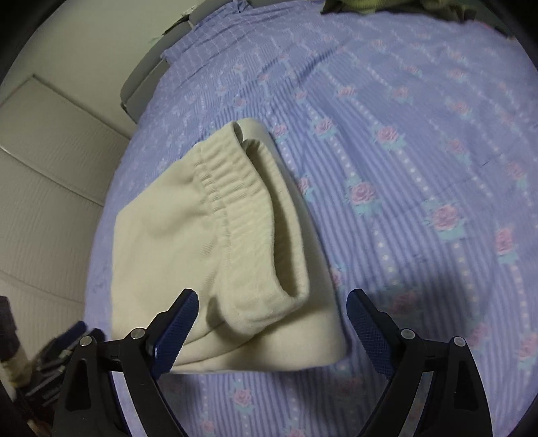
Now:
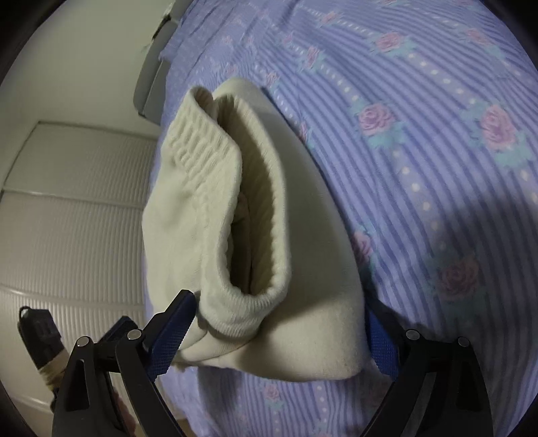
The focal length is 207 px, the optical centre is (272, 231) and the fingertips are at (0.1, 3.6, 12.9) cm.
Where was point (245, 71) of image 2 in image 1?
[254, 109]
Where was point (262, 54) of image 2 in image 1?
[277, 102]
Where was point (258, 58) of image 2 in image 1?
[273, 105]
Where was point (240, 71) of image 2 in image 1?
[247, 107]
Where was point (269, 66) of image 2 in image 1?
[281, 117]
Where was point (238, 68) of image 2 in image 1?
[246, 103]
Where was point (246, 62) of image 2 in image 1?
[256, 100]
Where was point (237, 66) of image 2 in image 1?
[245, 100]
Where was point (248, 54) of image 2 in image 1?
[259, 93]
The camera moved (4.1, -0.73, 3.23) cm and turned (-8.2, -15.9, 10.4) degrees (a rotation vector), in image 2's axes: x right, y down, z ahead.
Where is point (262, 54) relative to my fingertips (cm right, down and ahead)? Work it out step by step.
Match in image 1: (277, 102)
Lens distortion: significant, but it mostly cancels in the depth
With the camera's turn undone = (277, 102) rotated by (8.2, 15.9, -10.4) degrees = (310, 47)
Disparity in x = 310 - 262 = 48 px
Pixels from centre = 310 - 272 = 38 px
Depth = (focal length * move right - pixels from centre * move ahead) / disparity = (207 * 4.1 - 38 * 3.23) / 48 = (848.7 - 122.74) / 48 = 725.96 / 48 = 15.1 cm
Right of the camera ≈ -1.0 cm
Down from the camera ≈ -17.8 cm
Offset = (right, down, depth) - fingertips = (-1.0, -17.8, 15.1) - (0.1, 3.6, 12.9) = (-1.1, -21.4, 2.2) cm
Would the fingertips close on that exact spot? no
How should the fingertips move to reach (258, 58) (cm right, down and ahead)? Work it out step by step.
Match in image 1: (273, 105)
Lens distortion: significant, but it mostly cancels in the depth
With the camera's turn undone = (273, 105) rotated by (8.2, 15.9, -10.4) degrees = (306, 53)
Disparity in x = 306 - 258 = 48 px
Pixels from centre = 306 - 272 = 34 px
Depth = (focal length * move right - pixels from centre * move ahead) / disparity = (207 * 4.1 - 34 * 3.23) / 48 = (848.7 - 109.82) / 48 = 738.88 / 48 = 15.4 cm
Right of the camera ≈ -1.4 cm
Down from the camera ≈ -17.3 cm
Offset = (right, down, depth) - fingertips = (-1.4, -17.3, 15.4) - (0.1, 3.6, 12.9) = (-1.5, -20.9, 2.5) cm
Would the fingertips close on that exact spot? no
